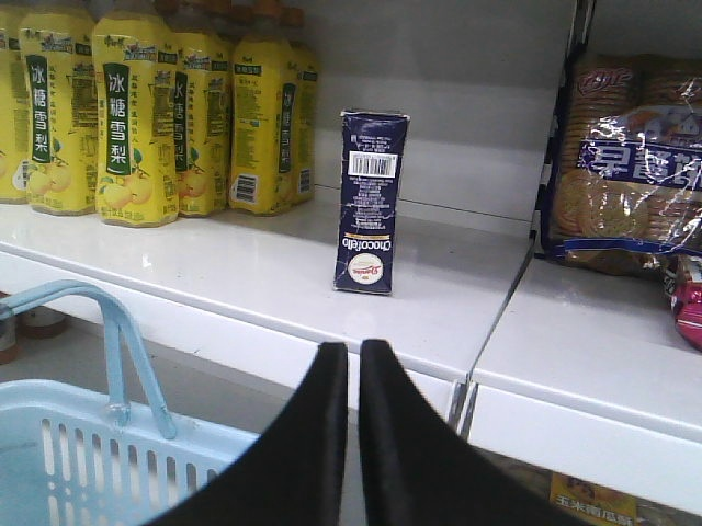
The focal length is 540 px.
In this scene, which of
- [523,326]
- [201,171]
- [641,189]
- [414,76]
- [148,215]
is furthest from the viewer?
[414,76]

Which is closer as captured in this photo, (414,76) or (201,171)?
(201,171)

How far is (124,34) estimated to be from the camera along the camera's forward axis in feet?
1.429

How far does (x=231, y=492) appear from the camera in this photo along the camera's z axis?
0.206ft

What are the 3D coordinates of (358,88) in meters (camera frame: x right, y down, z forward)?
(0.006, -0.184, 0.622)

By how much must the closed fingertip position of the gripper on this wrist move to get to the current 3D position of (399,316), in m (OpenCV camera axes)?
(0.030, 0.014, 0.225)

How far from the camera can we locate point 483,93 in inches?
22.42

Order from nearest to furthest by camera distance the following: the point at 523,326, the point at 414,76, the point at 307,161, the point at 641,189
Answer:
1. the point at 523,326
2. the point at 641,189
3. the point at 414,76
4. the point at 307,161

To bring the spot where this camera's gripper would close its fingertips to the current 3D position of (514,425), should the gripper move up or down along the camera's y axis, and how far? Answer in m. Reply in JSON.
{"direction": "down", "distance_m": 0.053}

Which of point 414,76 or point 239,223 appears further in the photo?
point 414,76

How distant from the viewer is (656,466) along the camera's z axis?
23.1cm

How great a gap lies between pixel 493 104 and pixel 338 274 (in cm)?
30.4

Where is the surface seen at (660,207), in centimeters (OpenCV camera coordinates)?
(24.7, -3.2, 43.9)

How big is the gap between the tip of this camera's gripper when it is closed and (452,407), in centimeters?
16.8

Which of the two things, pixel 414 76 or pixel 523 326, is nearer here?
pixel 523 326

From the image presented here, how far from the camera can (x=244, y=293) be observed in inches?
14.08

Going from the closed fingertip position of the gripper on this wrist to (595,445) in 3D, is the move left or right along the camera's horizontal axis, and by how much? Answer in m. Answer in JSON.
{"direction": "right", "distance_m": 0.106}

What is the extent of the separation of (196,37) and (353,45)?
0.628ft

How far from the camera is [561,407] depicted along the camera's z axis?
248 mm

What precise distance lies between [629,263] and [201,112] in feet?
1.317

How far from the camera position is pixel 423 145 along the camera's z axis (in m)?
0.609

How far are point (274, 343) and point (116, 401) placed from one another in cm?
10.8

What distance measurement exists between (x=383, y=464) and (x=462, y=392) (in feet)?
0.676

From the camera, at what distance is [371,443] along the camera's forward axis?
0.302 ft

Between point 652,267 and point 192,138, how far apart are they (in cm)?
41.9

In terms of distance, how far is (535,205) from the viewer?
577mm

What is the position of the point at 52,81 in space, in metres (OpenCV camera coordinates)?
(-0.257, -0.142, 0.464)
